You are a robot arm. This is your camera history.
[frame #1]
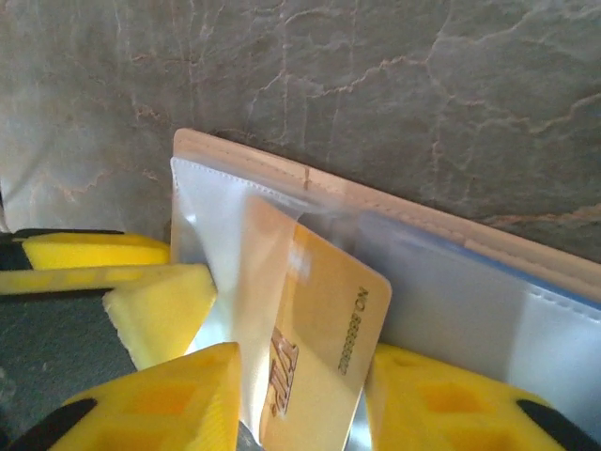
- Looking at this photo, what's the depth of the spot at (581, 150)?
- 6.2cm.
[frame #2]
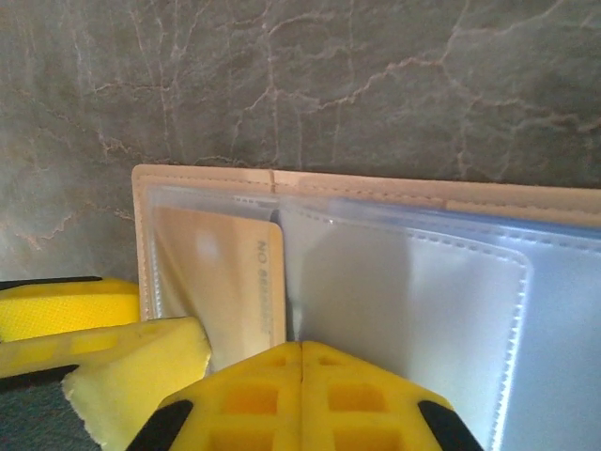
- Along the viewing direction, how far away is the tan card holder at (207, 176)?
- 10.8cm.
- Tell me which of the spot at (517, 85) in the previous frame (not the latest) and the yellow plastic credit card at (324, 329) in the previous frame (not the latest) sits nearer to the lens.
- The spot at (517, 85) in the previous frame (not the latest).
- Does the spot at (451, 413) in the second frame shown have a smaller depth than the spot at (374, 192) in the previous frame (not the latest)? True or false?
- True.
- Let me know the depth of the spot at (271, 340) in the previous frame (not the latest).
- 11.1cm.
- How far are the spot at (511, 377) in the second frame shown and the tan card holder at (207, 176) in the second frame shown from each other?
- 8.9cm.
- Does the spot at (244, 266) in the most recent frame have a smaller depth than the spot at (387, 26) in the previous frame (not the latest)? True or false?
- False.
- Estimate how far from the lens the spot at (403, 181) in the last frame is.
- 7.4cm.
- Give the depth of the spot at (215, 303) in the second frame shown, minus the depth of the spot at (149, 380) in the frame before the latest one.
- 4.0cm.
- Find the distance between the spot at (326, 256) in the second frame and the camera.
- 8.7cm.
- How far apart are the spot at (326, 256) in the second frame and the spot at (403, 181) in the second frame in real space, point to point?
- 2.6cm.
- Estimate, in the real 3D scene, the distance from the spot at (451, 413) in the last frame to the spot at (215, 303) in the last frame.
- 7.3cm.
